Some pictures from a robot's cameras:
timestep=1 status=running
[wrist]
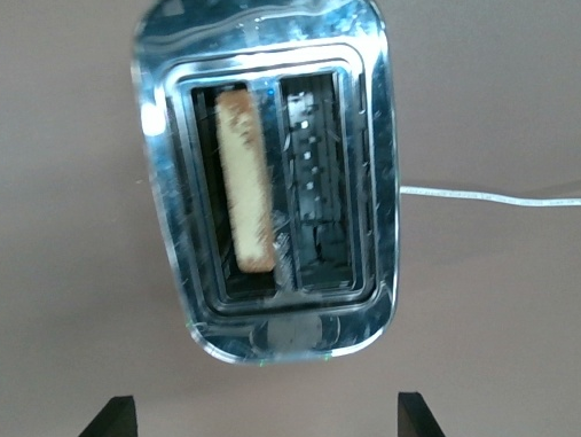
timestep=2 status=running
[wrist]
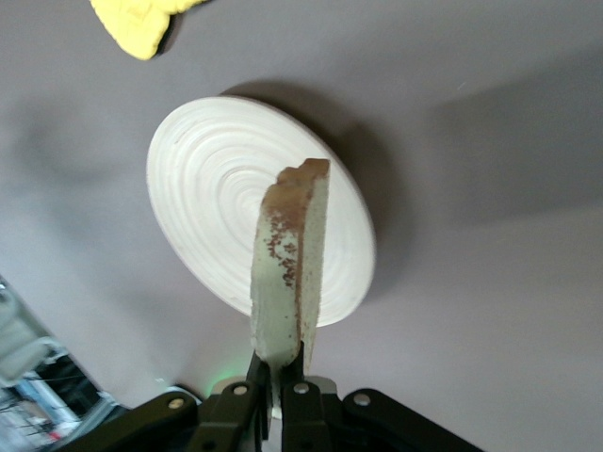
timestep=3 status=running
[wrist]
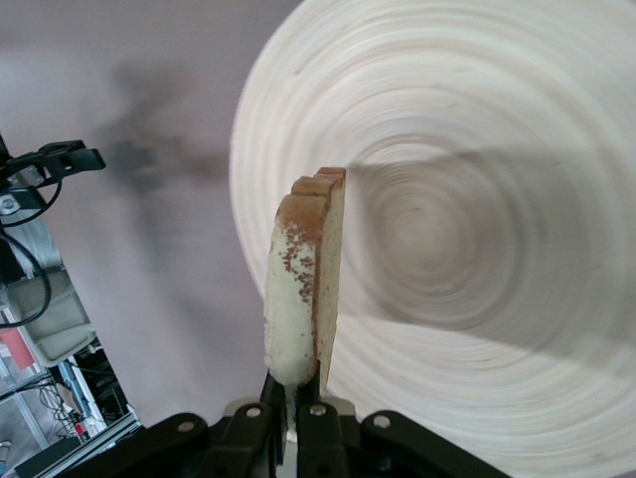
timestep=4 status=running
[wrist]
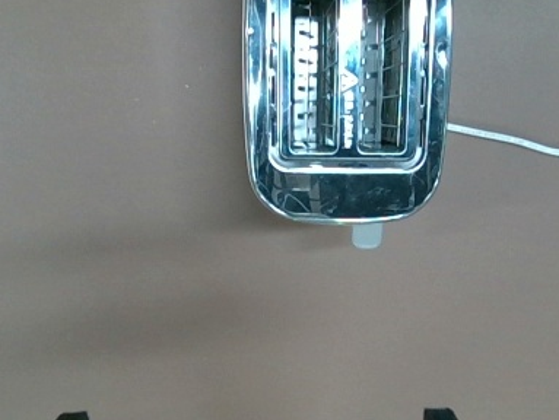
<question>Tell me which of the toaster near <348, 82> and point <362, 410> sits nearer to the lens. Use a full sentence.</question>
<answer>Out of the toaster near <348, 82> and point <362, 410>, closest to the camera is the toaster near <348, 82>.</answer>
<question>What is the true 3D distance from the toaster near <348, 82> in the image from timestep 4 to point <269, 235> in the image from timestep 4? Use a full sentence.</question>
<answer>distance from the toaster near <348, 82> in the image from timestep 4 to point <269, 235> in the image from timestep 4 is roughly 0.25 m</answer>
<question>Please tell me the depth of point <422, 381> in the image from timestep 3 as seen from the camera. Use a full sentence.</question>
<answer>Point <422, 381> in the image from timestep 3 has a depth from the camera of 0.27 m.</answer>
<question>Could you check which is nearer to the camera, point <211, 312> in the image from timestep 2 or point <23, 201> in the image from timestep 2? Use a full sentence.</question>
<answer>Weighing point <211, 312> in the image from timestep 2 against point <23, 201> in the image from timestep 2 for camera distance, the nearer is point <211, 312> in the image from timestep 2.</answer>
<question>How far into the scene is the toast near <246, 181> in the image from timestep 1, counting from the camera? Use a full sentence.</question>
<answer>The toast near <246, 181> in the image from timestep 1 lies at roughly 0.28 m from the camera.</answer>
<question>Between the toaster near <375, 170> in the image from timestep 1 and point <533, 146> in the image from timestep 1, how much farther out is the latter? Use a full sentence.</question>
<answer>Point <533, 146> in the image from timestep 1 is more remote from the camera than the toaster near <375, 170> in the image from timestep 1 by 0.17 m.</answer>
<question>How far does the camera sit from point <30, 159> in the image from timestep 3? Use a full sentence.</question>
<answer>Point <30, 159> in the image from timestep 3 lies at roughly 0.43 m from the camera.</answer>
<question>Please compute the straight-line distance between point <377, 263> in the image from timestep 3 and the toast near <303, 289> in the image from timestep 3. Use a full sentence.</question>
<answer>The distance separating point <377, 263> in the image from timestep 3 and the toast near <303, 289> in the image from timestep 3 is roughly 0.15 m.</answer>
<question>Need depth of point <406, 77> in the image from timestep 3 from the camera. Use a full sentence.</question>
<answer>The distance from the camera to point <406, 77> in the image from timestep 3 comes out to 0.20 m.</answer>
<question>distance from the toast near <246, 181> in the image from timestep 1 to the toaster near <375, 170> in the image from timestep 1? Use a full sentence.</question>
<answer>The direct distance between the toast near <246, 181> in the image from timestep 1 and the toaster near <375, 170> in the image from timestep 1 works out to 0.08 m.</answer>
